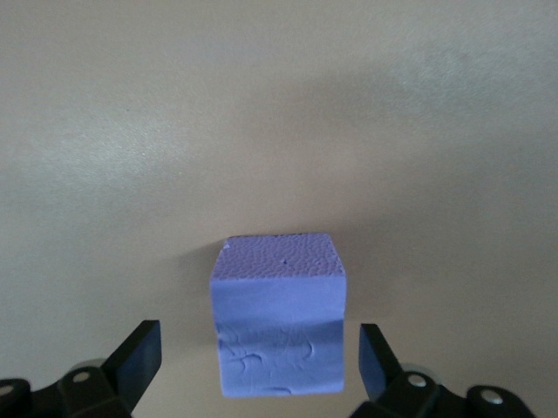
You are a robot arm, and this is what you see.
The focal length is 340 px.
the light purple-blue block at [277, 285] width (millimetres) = 56
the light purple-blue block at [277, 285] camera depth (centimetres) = 14.3
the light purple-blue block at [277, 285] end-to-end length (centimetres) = 7.9
